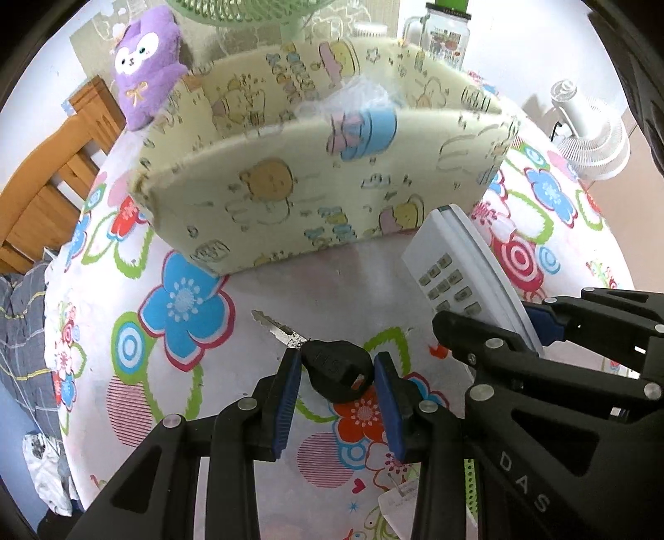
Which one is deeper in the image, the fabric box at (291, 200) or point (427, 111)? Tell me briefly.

The fabric box at (291, 200), I'd say.

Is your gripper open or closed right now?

My gripper is open, with a gap between its two fingers.

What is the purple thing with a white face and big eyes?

A plush toy

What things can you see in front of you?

I can see a key, a cream patterned fabric box, a white device with grey buttons, a purple plush toy, a jar-like mug with a handle, fans and a flowery tablecloth.

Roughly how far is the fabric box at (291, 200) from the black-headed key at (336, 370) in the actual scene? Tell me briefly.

Close to 8.1 cm.

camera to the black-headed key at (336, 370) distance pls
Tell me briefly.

Roughly 11.7 cm from the viewpoint.

